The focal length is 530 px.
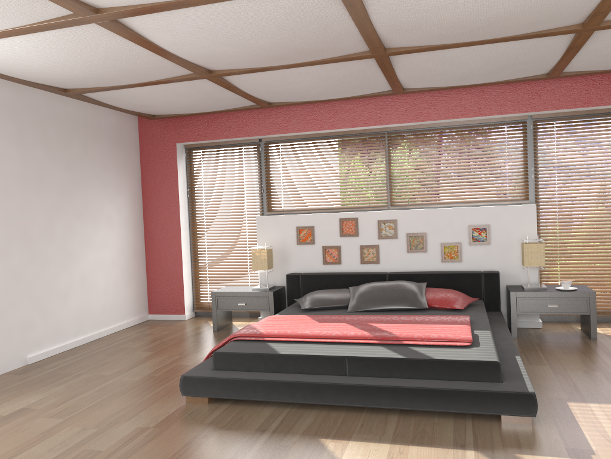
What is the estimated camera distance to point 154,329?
19.3 ft

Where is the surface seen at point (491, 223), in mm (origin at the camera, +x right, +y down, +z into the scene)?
(1843, -56, 5231)

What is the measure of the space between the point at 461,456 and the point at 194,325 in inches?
156

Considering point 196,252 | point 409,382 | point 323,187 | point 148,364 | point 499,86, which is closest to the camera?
point 409,382

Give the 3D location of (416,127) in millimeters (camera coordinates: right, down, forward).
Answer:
(1186, -1084, 5639)

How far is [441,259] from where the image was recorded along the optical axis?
5371mm

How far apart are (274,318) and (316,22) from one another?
2412mm

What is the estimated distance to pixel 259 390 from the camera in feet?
10.9

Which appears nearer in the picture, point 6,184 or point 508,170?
point 6,184

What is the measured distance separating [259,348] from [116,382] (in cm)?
124

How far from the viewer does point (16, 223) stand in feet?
15.0

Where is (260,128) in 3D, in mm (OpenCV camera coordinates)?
(-507, -1139, 5957)

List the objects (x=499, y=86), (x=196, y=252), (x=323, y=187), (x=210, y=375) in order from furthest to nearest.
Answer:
(x=196, y=252), (x=323, y=187), (x=499, y=86), (x=210, y=375)

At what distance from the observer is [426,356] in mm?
3256

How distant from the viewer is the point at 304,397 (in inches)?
128

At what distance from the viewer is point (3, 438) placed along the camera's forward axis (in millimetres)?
3064

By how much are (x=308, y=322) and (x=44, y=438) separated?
2016mm

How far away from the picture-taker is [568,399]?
328 cm

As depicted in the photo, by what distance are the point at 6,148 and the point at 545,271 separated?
517 centimetres

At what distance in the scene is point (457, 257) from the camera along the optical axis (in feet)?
17.5

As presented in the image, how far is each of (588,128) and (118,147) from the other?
496 cm

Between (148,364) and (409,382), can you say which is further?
(148,364)
